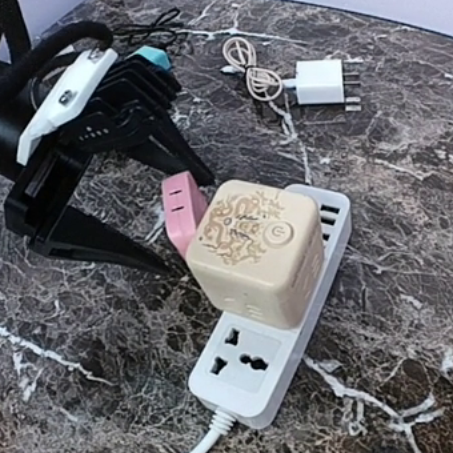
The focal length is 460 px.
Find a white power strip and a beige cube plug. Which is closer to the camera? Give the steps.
White power strip: at (248, 361), depth: about 25.0 cm
Beige cube plug: at (255, 260), depth: about 21.2 cm
Comparison: 21.2 < 25.0
Closer: beige cube plug
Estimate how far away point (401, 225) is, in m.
0.296
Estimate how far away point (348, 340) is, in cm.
26.6
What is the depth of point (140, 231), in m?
0.369
